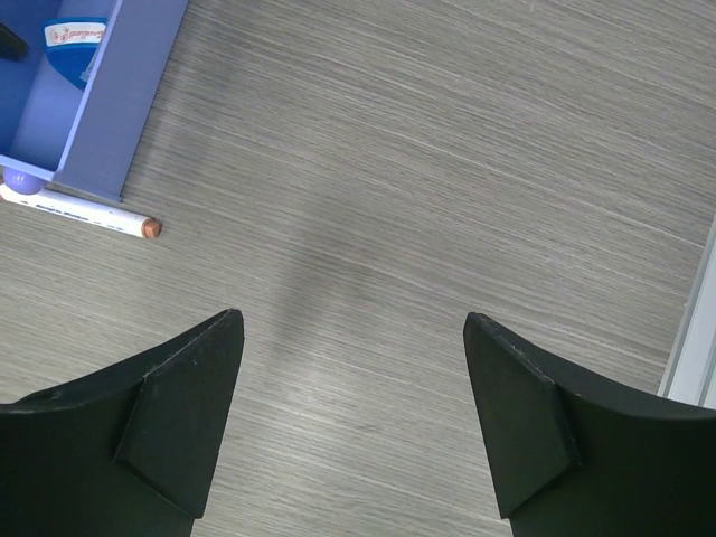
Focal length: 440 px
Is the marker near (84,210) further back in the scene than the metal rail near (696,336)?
no
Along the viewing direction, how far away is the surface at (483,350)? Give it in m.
about 0.128 m
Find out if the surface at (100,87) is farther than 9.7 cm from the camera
yes
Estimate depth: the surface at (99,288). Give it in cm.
about 27.4 cm
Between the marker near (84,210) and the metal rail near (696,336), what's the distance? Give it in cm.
about 42.0 cm
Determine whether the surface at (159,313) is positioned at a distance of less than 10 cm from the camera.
no
